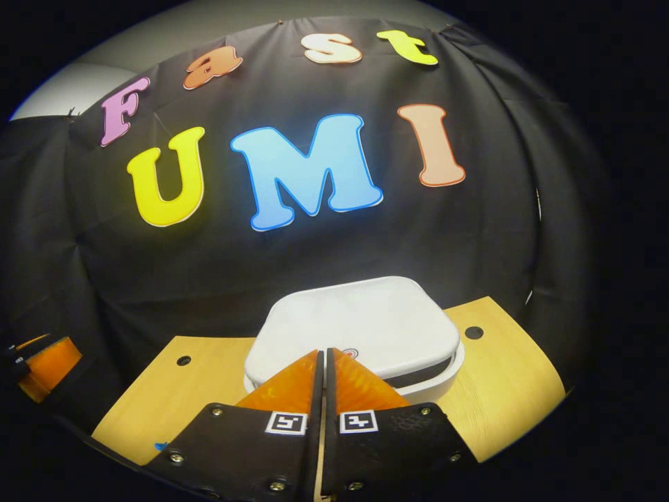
> Between the spot at pixel x=284, y=408 and the spot at pixel x=477, y=236, what's closest to the camera? Answer in JSON.
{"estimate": "spot at pixel x=284, y=408"}
> please estimate depth for the spot at pixel x=271, y=204
Use m. Answer in JSON.
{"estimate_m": 0.505}
> Depth difference? the spot at pixel x=392, y=242 vs. the spot at pixel x=277, y=135. Use m. Answer in JSON.
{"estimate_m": 0.096}
> Estimate the distance from the camera to the spot at pixel x=166, y=145. Use m. Answer in JSON.
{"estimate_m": 0.422}
> What is the distance between the camera and the spot at pixel x=137, y=247 (m)? Answer in JSON.
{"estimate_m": 0.499}
